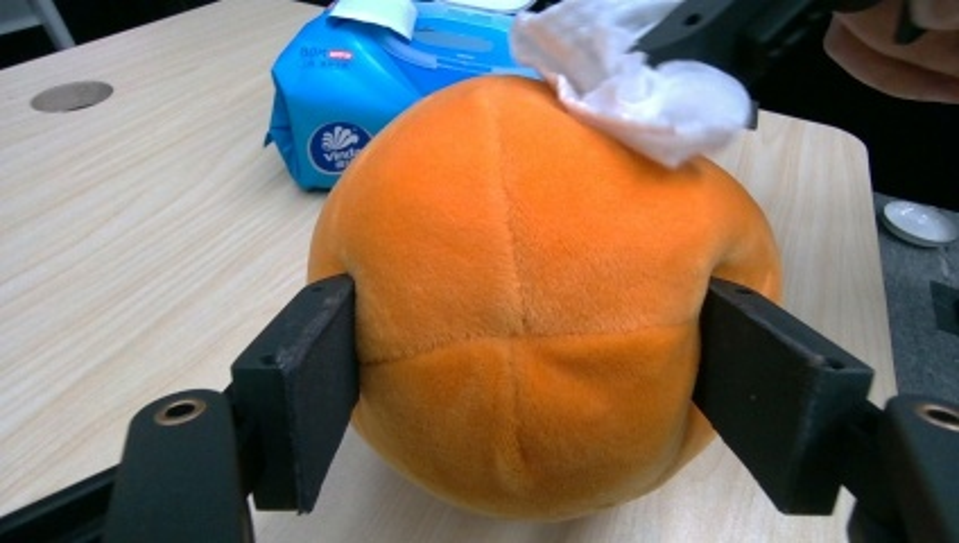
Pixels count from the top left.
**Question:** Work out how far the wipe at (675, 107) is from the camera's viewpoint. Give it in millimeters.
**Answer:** 84 mm

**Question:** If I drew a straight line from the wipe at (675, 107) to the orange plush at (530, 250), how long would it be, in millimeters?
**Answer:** 37 mm

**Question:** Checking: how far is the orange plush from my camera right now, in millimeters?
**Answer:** 74 mm

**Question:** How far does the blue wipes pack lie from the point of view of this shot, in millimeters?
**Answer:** 240 mm

